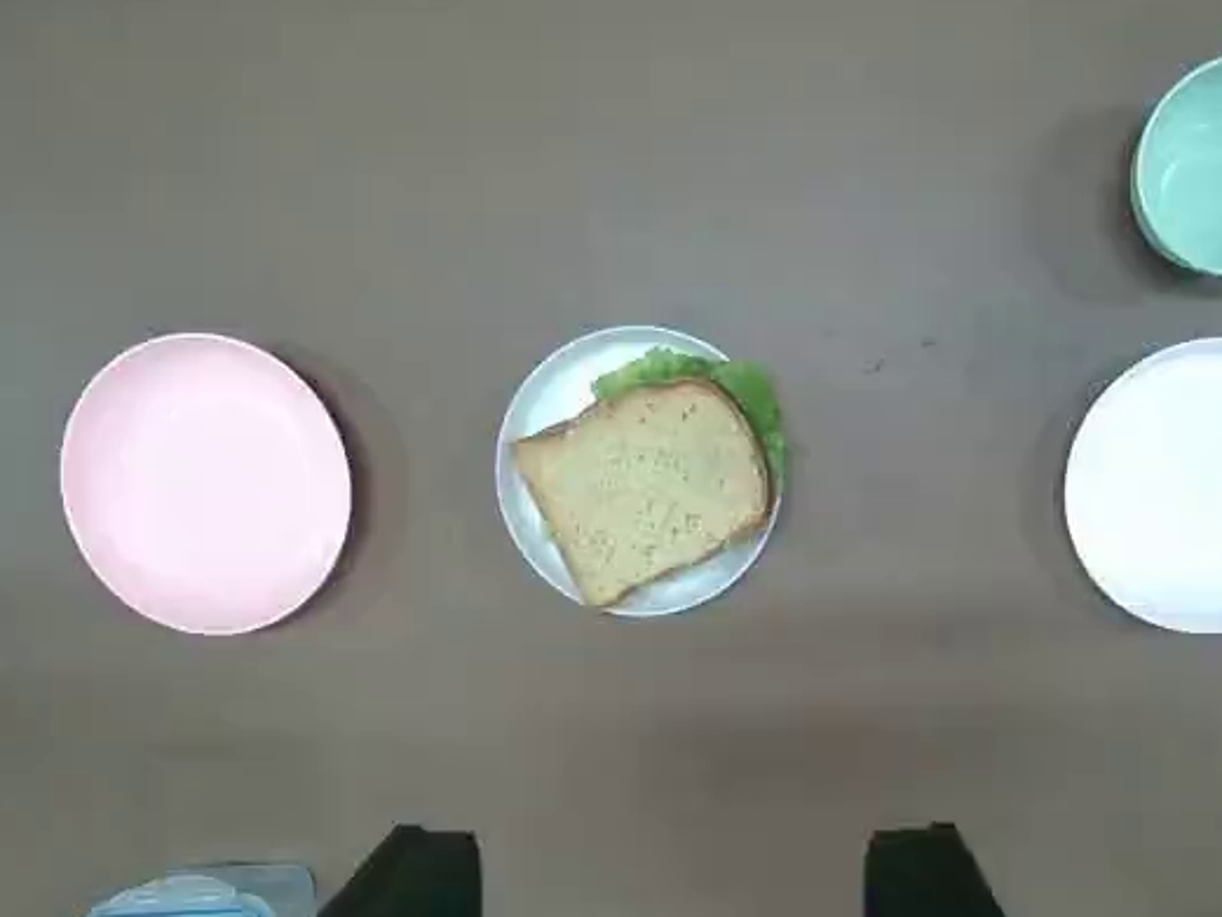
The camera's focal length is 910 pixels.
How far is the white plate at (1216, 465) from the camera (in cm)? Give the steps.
True span ≈ 18.4 cm
Edges: (1216, 338), (1216, 632)
Span in pixels = 632 - 338 = 294 px
Distance from the camera = focal length * true span / span in pixels = 910 * 18.4 / 294 = 57.0 cm
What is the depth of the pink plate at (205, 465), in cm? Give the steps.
True span ≈ 19.7 cm
Edges: (97, 376), (312, 592)
Span in pixels = sqrt((312 - 97)^2 + (592 - 376)^2) = 305 px
Distance from the camera = focal length * true span / span in pixels = 910 * 19.7 / 305 = 58.8 cm
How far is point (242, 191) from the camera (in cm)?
59.5
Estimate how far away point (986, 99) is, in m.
0.558
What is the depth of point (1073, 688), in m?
0.601
